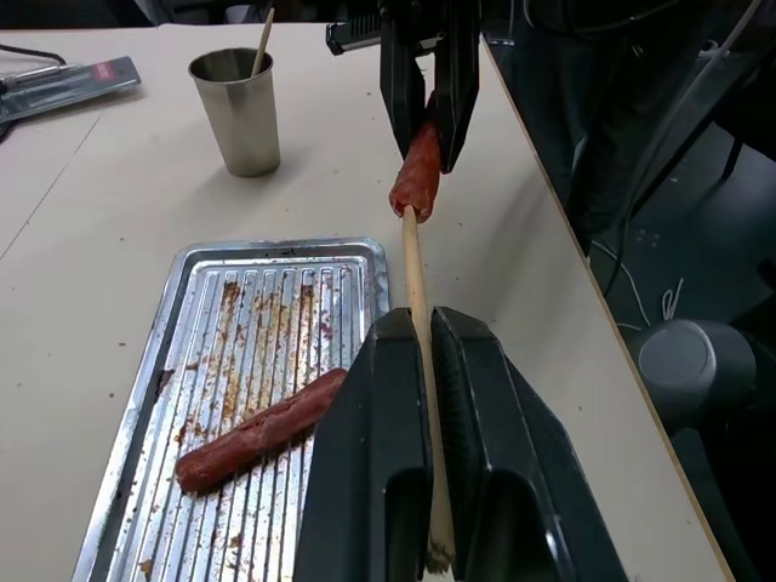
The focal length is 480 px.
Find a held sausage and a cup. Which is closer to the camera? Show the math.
Held sausage: at (417, 169), depth ≈ 16.9 cm
Cup: at (246, 109), depth ≈ 36.0 cm
Compare the depths: 16.9 < 36.0
Answer: held sausage
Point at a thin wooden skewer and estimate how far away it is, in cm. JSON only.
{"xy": [412, 267], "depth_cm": 12.1}
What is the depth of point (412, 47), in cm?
20.4
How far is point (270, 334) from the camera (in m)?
0.283
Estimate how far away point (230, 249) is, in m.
0.326
